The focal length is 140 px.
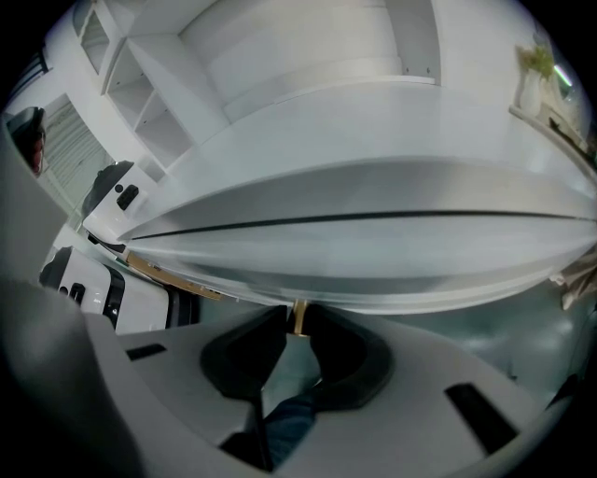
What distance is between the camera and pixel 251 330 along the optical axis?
0.063 meters

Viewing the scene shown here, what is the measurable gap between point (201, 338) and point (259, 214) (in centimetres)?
6.0

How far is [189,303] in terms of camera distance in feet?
2.945

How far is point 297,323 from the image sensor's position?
96 millimetres

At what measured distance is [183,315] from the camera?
0.795m

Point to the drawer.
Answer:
(373, 252)

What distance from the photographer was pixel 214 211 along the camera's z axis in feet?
0.166

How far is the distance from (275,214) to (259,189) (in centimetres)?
1.0

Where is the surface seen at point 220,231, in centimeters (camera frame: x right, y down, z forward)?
(-4.4, -0.3, 7.4)

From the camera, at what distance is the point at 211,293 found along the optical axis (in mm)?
821

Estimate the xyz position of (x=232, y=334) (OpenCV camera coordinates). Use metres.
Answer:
(-0.030, 0.045, 0.054)

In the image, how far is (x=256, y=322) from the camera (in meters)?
0.070

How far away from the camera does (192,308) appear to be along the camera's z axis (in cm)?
90.1
